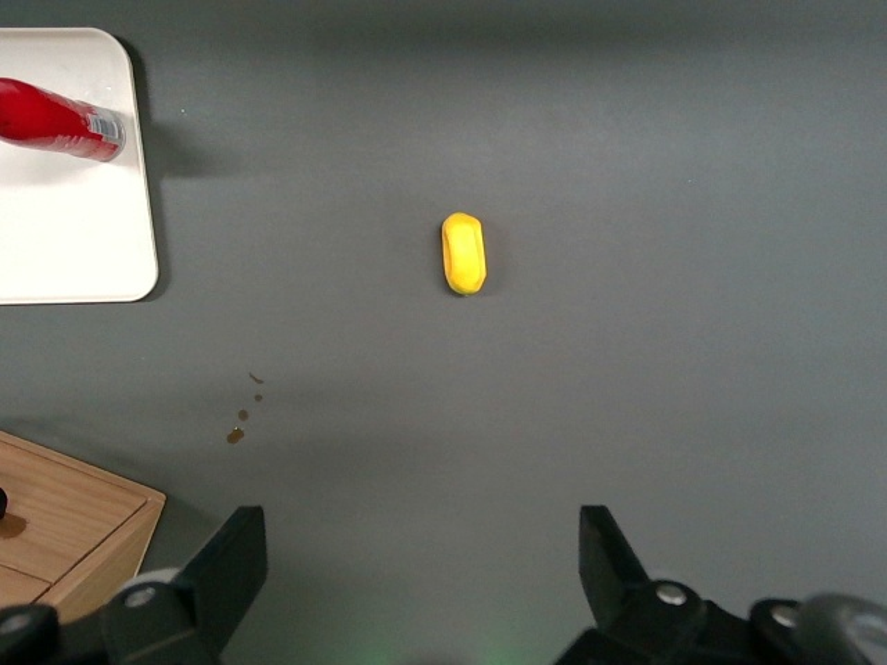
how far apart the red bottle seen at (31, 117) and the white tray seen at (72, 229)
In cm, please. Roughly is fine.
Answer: About 16 centimetres, straight-line.
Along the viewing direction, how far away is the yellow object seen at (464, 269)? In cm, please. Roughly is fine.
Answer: The depth is 53 centimetres.
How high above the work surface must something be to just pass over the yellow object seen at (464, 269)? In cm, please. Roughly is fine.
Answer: Its top is 4 centimetres up.
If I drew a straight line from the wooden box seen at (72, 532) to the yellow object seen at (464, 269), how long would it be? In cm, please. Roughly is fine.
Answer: My estimate is 45 centimetres.
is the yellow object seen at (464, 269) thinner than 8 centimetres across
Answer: yes
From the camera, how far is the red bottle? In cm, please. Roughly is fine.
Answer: Approximately 42 centimetres.
